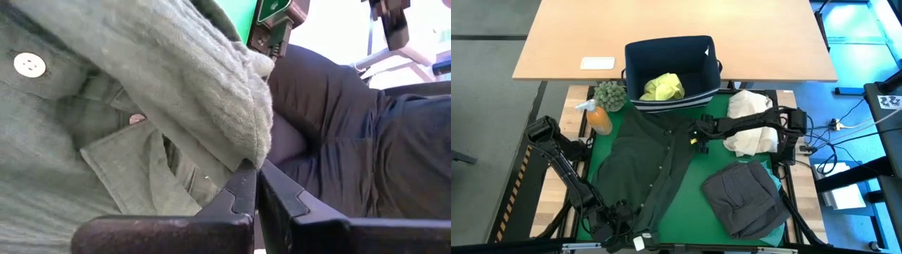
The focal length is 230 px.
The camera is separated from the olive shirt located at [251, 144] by 10.6 cm.
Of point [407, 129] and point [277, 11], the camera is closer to point [277, 11].
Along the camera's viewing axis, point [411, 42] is 60.8 cm out.
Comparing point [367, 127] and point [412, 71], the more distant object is point [412, 71].
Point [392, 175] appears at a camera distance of 54.1 cm.
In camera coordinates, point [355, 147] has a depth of 56.8 cm.
